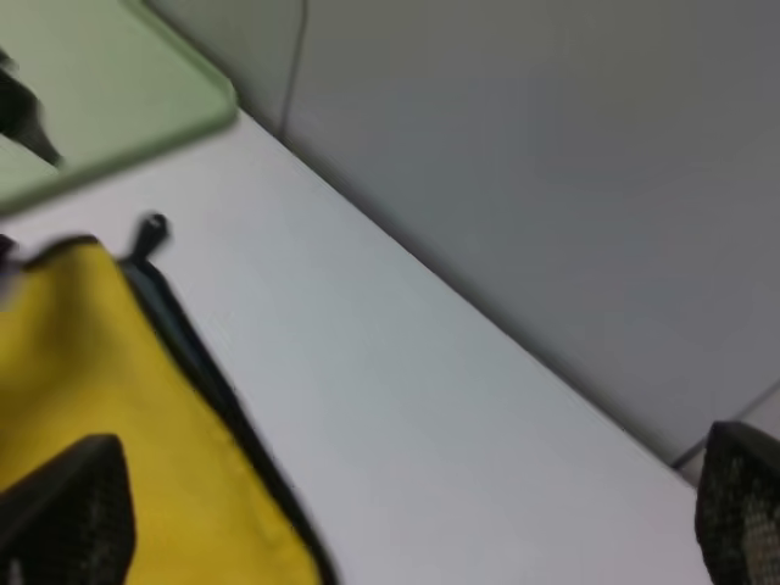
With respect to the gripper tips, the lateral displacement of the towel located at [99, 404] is 140 millimetres to the left.
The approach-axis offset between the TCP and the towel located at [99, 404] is 224 millimetres.
